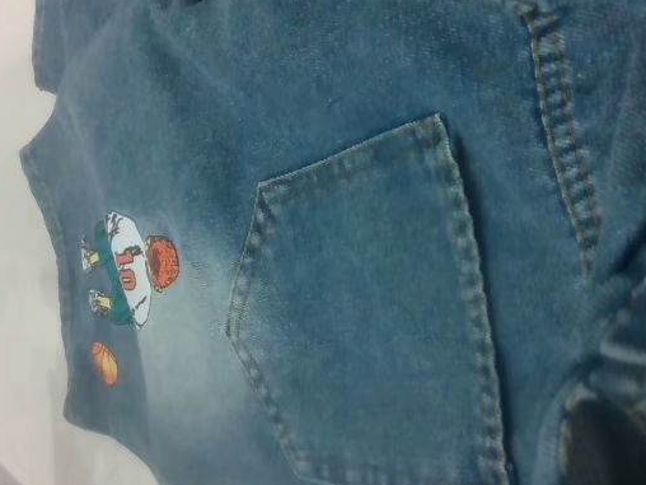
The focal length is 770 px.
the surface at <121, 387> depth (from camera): 18.0 in
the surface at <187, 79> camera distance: 12.3 in
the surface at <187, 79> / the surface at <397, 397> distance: 6.1 in
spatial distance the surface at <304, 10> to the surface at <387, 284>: 3.6 in
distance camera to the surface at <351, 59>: 9.4 in
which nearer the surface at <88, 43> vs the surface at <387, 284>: The surface at <387, 284>
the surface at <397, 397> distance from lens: 9.7 in
